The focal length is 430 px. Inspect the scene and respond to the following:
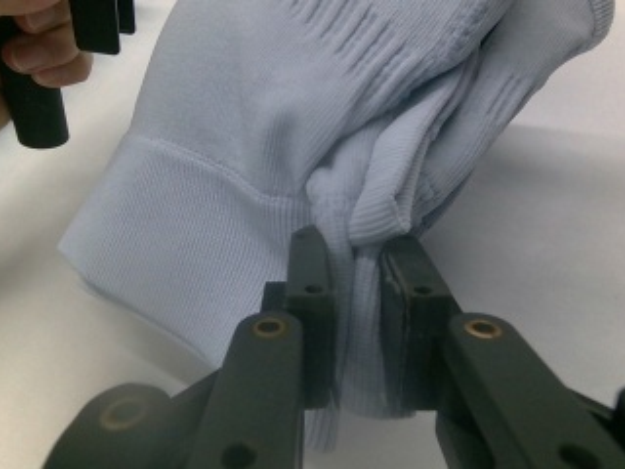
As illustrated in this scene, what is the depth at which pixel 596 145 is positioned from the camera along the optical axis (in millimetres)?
178

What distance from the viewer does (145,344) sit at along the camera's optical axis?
0.189 metres

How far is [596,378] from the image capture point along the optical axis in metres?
0.133

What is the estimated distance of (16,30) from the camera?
6.95 inches

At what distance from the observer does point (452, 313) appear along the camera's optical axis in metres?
0.075

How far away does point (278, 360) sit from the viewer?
2.43 inches

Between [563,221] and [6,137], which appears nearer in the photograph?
[563,221]

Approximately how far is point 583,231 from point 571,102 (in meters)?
0.071

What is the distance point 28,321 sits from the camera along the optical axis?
0.714 ft

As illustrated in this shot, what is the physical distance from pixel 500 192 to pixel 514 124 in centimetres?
4.1

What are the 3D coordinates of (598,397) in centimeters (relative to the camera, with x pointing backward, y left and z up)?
(-13.0, -8.8, -5.0)

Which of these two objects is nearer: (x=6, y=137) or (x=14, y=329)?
(x=14, y=329)

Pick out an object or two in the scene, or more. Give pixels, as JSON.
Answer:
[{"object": "garment", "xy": [290, 118]}]

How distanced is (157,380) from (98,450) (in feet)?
0.455

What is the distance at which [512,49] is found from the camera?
9.7 centimetres

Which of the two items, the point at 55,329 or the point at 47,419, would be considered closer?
the point at 47,419

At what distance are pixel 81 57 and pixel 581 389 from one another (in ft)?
0.794

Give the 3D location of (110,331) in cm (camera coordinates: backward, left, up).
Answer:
(-19.8, 9.5, -4.5)
